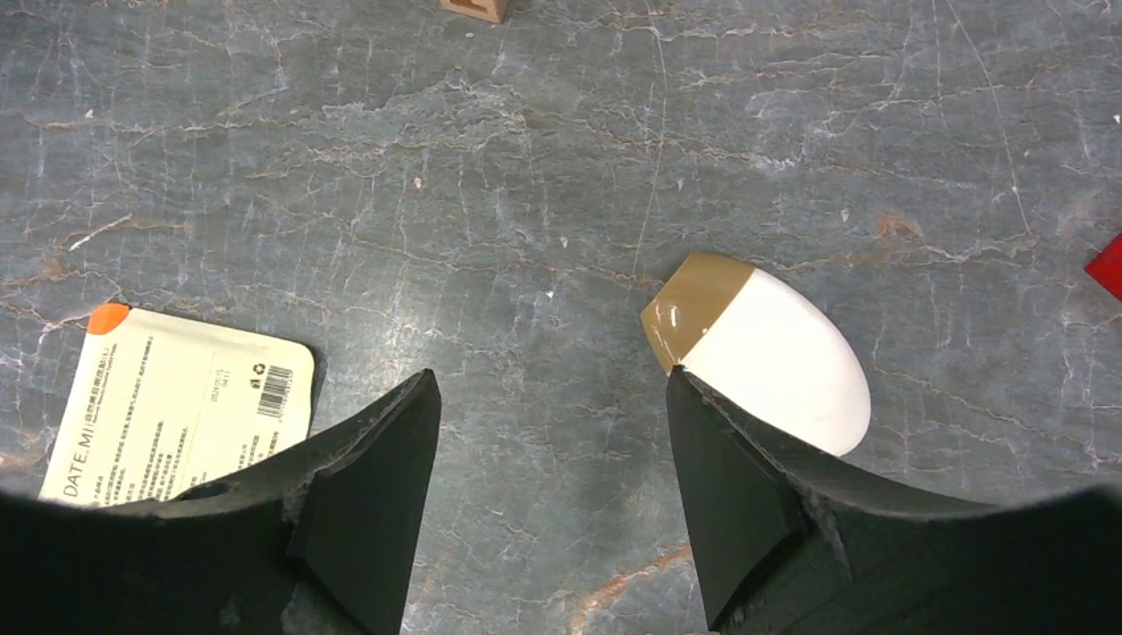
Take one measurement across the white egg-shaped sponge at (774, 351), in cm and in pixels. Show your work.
Real size ≈ 9.4 cm
Edges: (657, 294), (870, 398)
Apparent size = √((870 − 657)² + (398 − 294)²) = 237 px
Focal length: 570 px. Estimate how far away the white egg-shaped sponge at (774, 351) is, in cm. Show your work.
Depth = focal length × real size ÷ apparent size = 570 × 9.4 ÷ 237 = 22.6 cm
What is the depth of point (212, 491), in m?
0.075
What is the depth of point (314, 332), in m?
0.259
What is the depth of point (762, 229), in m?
0.250
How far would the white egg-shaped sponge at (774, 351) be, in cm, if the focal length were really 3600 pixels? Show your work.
Depth = focal length × real size ÷ apparent size = 3600 × 9.4 ÷ 237 = 142.8 cm
